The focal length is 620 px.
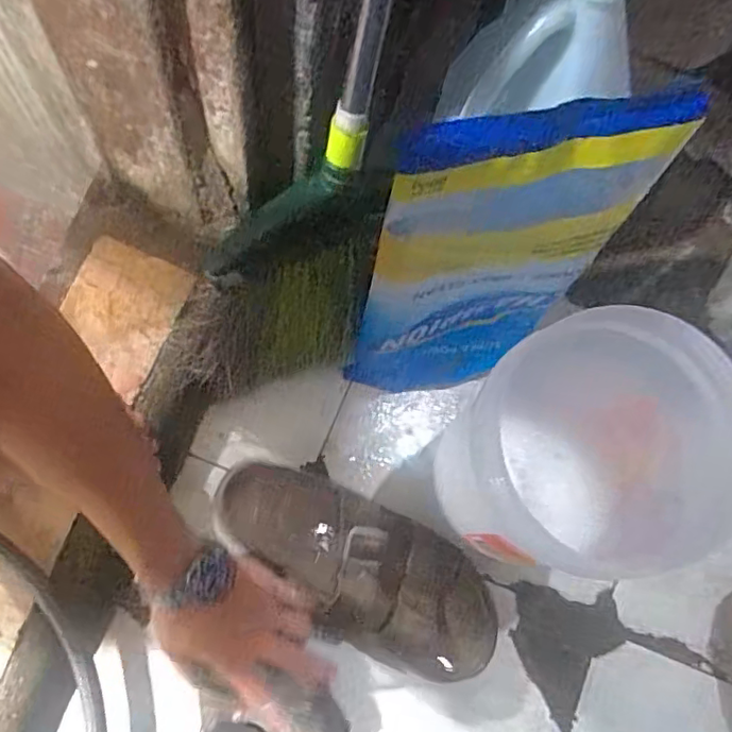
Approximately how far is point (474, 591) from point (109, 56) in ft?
1.567

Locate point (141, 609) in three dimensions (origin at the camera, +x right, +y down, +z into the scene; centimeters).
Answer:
(-19.9, 21.6, 50.5)

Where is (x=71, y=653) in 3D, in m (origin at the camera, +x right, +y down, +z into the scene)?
(-0.241, 0.235, 0.455)

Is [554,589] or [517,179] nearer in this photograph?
[517,179]

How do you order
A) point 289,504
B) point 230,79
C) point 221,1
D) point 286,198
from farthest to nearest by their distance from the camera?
point 289,504 → point 286,198 → point 230,79 → point 221,1

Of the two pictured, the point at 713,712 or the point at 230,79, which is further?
the point at 713,712

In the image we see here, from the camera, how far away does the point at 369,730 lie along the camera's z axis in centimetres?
49.8

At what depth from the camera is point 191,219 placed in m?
0.576

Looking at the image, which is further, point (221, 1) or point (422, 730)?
point (422, 730)

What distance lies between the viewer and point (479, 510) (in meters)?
0.565

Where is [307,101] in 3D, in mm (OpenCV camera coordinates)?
(-43, -176, 456)

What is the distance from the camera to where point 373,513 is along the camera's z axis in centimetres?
53.4

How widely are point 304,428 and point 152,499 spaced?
217 mm

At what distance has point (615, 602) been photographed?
21.93 inches

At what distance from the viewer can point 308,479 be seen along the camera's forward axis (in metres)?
0.540

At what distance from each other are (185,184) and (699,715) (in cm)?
63.9

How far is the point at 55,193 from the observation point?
1.029m

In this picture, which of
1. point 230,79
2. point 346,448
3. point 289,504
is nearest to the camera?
point 230,79

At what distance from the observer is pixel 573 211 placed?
428mm

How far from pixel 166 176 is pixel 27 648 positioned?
40.1 cm

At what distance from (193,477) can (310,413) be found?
4.92 inches

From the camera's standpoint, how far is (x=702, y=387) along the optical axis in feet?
1.456
